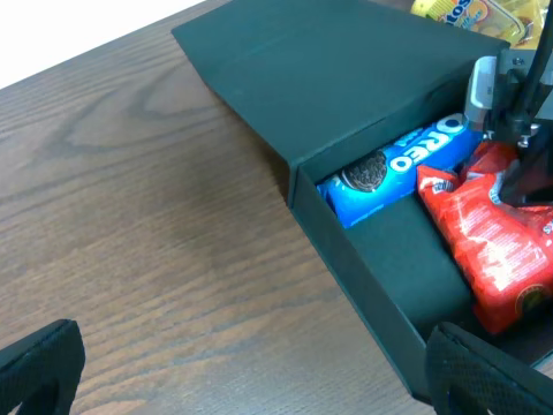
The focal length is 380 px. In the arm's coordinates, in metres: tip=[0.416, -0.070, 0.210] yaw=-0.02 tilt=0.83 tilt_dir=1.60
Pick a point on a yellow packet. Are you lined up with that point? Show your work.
Yellow packet: at (479, 16)
Going straight down, the gripper lands at: (261, 349)
Offset right in the picture ≈ 0.199 m
Offset up in the picture ≈ 0.281 m
Picture right, in the arm's axes = (cos(yaw), sin(yaw)) = (cos(-0.02), sin(-0.02)) = (1.000, -0.020)
Picture up, in the arm's axes = (-sin(yaw), cos(yaw)) = (0.020, 1.000)
Move = offset right × picture right + offset up × picture up = 0.199 × (1.000, -0.020) + 0.281 × (0.020, 1.000) = (0.205, 0.277) m
Goal = tip + move = (0.416, -0.070) + (0.205, 0.277) = (0.621, 0.207) m
Distance to move = √(0.205² + 0.277²) = 0.345 m
Lined up (within 0.02 m)? 0.345 ≥ 0.02, so no
